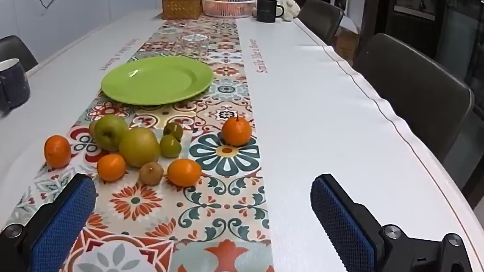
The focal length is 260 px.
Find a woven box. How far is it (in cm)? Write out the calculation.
Position in the image: (184, 5)
Edge pixels: (162, 6), (201, 5)
Apparent size = √((201 - 162)² + (6 - 5)²) = 39 px
Real size ≈ 17.1 cm
Depth = focal length × real size / apparent size = 260 × 17.1 / 39 = 114.0 cm
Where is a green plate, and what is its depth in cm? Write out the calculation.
Position in the image: (156, 80)
Edge pixels: (101, 87), (212, 73)
Apparent size = √((212 - 101)² + (87 - 73)²) = 112 px
Real size ≈ 21.6 cm
Depth = focal length × real size / apparent size = 260 × 21.6 / 112 = 50.1 cm
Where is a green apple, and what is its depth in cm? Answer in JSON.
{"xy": [111, 128], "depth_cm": 31.6}
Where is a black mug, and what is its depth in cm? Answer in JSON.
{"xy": [9, 87], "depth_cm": 41.4}
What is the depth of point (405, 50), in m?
0.451
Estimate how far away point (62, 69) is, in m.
0.615
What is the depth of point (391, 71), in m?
0.471
